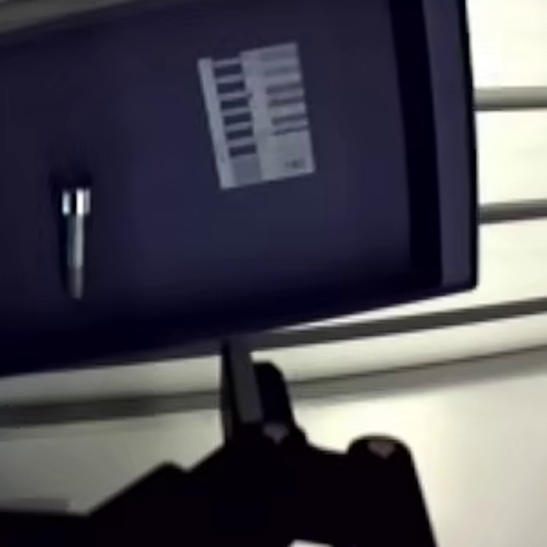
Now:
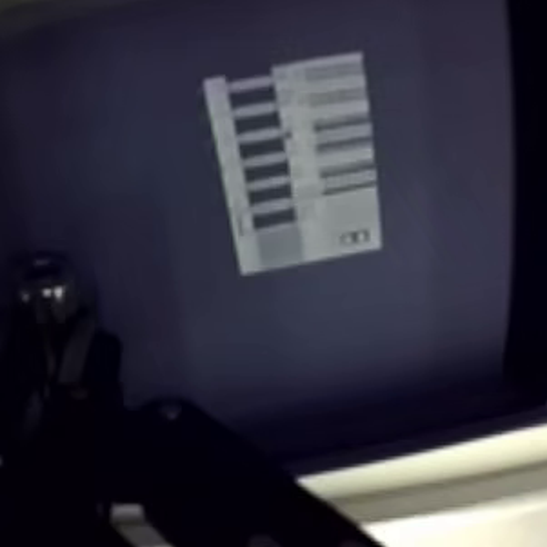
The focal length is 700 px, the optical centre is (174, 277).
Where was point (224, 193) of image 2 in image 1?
[210, 133]
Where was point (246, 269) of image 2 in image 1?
[224, 185]
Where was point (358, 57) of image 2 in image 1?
[294, 45]
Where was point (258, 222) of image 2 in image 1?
[232, 153]
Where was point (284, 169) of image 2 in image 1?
[248, 118]
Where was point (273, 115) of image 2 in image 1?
[241, 82]
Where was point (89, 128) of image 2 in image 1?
[126, 89]
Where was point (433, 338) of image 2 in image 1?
[355, 240]
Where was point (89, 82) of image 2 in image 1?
[127, 60]
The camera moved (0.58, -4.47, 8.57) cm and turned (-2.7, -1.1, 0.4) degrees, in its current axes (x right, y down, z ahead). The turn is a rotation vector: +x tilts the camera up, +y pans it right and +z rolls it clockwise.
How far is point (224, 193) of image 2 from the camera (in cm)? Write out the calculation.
In image 1: (210, 133)
Lens distortion: small
With the camera's turn undone = (210, 133) rotated by (2.7, 1.1, -0.4) degrees = (223, 98)
Disparity in y = 98 - 193 = -95 px
Pixels from centre = 98 - 277 = -179 px
Depth = (focal length · move down - pixels from centre · move ahead) / disparity = (700 · (-4.47) - (-179) · 8.57) / (-95) = (-3129 - (-1534.03)) / (-95) = -1594.97 / (-95) = 16.8 cm
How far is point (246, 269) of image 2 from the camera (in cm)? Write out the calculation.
In image 1: (224, 185)
Lens distortion: small
With the camera's turn undone = (224, 185) rotated by (2.7, 1.1, -0.4) degrees = (237, 151)
Disparity in y = 151 - 269 = -118 px
Pixels from centre = 151 - 277 = -126 px
Depth = (focal length · move down - pixels from centre · move ahead) / disparity = (700 · (-4.47) - (-126) · 8.57) / (-118) = (-3129 - (-1079.82)) / (-118) = -2049.18 / (-118) = 17.4 cm
